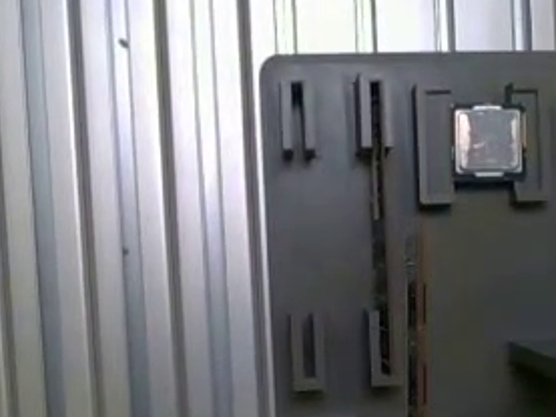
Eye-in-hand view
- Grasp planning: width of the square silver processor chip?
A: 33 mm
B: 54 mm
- A: 33 mm
